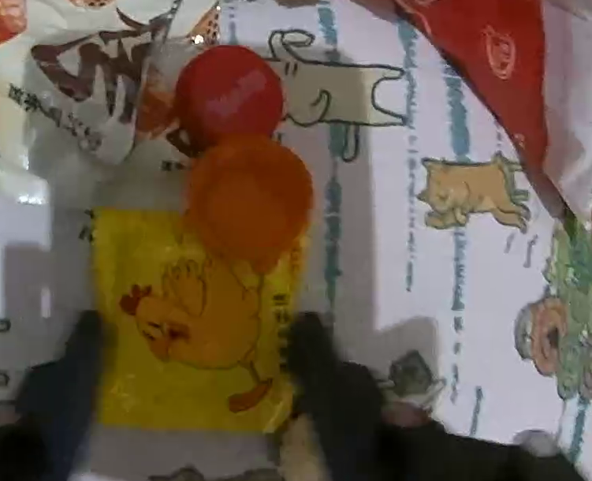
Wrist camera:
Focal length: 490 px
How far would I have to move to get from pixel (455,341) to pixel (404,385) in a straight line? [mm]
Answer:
20mm
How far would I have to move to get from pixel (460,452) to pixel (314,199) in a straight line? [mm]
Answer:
81mm
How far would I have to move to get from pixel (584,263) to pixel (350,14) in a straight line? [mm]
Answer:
120mm
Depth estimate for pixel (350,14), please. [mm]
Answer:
144mm
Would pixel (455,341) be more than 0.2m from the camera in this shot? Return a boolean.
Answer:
false
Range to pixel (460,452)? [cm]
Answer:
7.6cm
